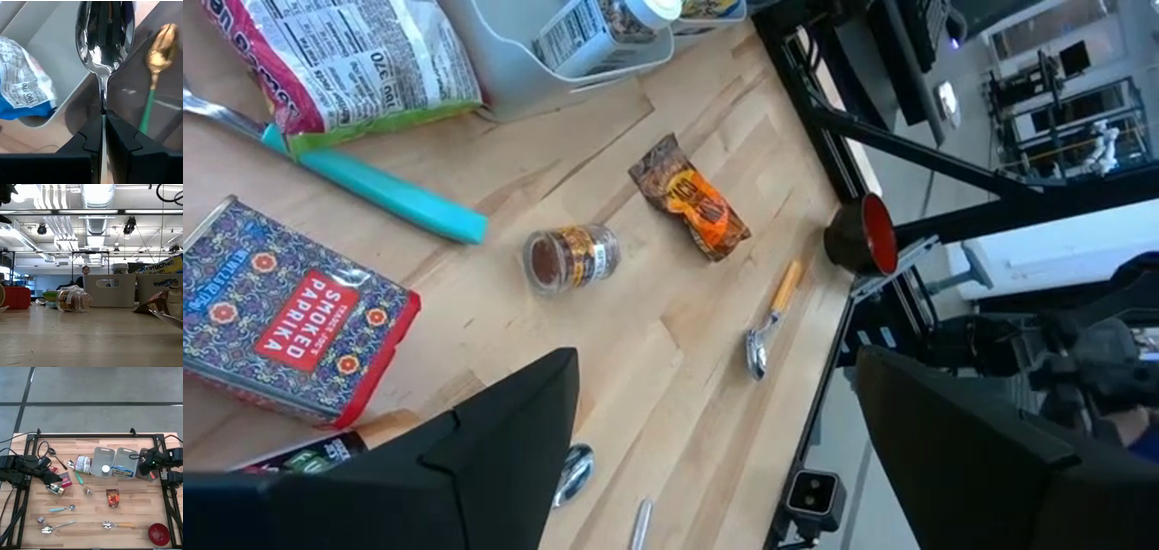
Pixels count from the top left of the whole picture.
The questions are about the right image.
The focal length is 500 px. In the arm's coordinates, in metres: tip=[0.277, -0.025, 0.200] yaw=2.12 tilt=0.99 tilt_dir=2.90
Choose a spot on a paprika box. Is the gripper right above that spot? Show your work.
Paprika box: pixel (282, 312)
Spot straight below the gripper: (389, 396)
Error right in the image: about -0.056 m
Error up in the image: about 0.029 m
Image right, in the arm's axes = (cos(yaw), sin(yaw)) = (cos(2.12), sin(2.12)) = (-0.522, 0.853)
Image up, in the arm's axes = (-sin(yaw), cos(yaw)) = (-0.853, -0.522)
Move = error right * image right + error up * image up = -0.056 * (-0.522, 0.853) + 0.029 * (-0.853, -0.522) = (0.004, -0.063) m
New position = tip + move = (0.277, -0.025) + (0.004, -0.063) = (0.281, -0.088) m
Length of the move = sqrt(0.004^2 + (-0.063)^2) = 0.063 m
Lined up (within 0.02 m)? 0.063 >= 0.02, so no
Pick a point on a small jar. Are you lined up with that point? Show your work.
Small jar: pixel (569, 255)
Spot straight below the gripper: (389, 396)
Error right in the image: about 0.078 m
Error up in the image: about 0.086 m
Image right, in the arm's axes = (cos(yaw), sin(yaw)) = (cos(2.12), sin(2.12)) = (-0.522, 0.853)
Image up, in the arm's axes = (-sin(yaw), cos(yaw)) = (-0.853, -0.522)
Move = error right * image right + error up * image up = 0.078 * (-0.522, 0.853) + 0.086 * (-0.853, -0.522) = (-0.114, 0.022) m
New position = tip + move = (0.277, -0.025) + (-0.114, 0.022) = (0.163, -0.003) m
Length of the move = sqrt((-0.114)^2 + 0.022^2) = 0.116 m
Lined up (within 0.02 m)? 0.116 >= 0.02, so no
